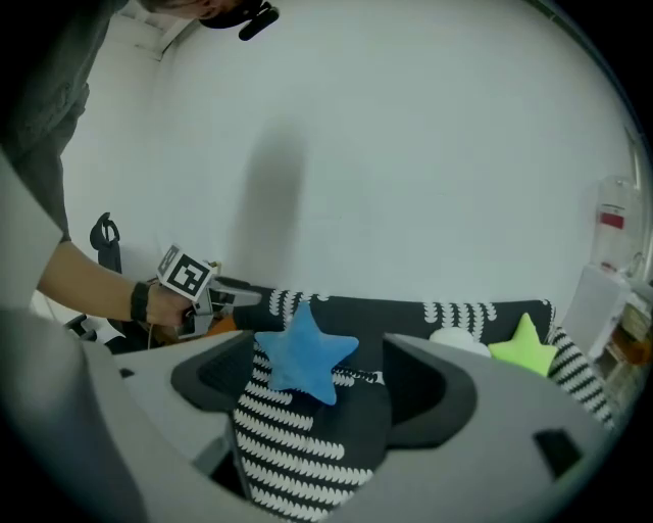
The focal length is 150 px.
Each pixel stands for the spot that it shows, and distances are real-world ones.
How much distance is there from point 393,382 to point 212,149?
95.0cm

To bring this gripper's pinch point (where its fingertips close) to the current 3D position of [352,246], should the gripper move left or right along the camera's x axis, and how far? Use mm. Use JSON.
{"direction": "right", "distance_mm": 123}

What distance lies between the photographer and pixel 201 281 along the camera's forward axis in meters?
0.22

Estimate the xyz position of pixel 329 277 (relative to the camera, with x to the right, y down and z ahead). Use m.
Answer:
(0.039, 0.065, 0.585)

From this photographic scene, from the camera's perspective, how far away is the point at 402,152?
1.286 ft

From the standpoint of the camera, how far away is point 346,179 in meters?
0.47

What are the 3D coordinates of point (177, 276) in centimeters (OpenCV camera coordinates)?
(-21.9, 2.5, 19.2)

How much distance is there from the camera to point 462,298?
453 millimetres

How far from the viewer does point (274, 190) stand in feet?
1.80

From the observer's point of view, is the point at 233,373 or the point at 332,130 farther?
the point at 332,130

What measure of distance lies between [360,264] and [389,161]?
349 millimetres

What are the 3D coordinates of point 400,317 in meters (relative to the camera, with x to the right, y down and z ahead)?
(0.284, 0.197, 0.488)

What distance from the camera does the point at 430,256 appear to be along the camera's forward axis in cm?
45.8

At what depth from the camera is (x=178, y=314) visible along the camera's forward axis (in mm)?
212

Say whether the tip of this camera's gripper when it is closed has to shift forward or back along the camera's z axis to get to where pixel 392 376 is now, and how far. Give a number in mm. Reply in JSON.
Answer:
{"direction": "back", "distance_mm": 37}

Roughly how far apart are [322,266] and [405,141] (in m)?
0.51

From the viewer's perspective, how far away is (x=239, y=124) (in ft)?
1.63

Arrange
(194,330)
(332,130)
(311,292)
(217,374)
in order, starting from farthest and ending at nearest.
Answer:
(311,292) > (332,130) > (194,330) > (217,374)

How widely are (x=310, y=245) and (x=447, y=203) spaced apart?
0.49m

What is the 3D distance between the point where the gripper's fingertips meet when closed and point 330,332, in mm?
488

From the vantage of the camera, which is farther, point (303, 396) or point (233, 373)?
point (303, 396)

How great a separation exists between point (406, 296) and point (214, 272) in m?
0.92

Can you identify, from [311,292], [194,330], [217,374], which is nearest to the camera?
[217,374]

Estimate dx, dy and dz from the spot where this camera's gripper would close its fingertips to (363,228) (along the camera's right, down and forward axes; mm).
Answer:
(156, -159, 392)

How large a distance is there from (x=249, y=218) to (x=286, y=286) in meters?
0.33

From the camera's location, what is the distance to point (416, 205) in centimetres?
42.8

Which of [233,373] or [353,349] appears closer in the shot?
[233,373]
